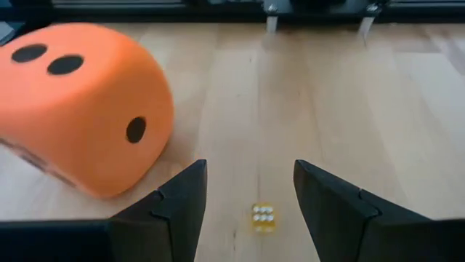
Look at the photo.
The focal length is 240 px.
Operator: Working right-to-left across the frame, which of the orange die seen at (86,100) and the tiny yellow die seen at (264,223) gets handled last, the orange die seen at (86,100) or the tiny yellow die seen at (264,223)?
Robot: The orange die
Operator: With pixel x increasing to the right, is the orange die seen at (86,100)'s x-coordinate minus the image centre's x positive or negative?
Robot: Negative
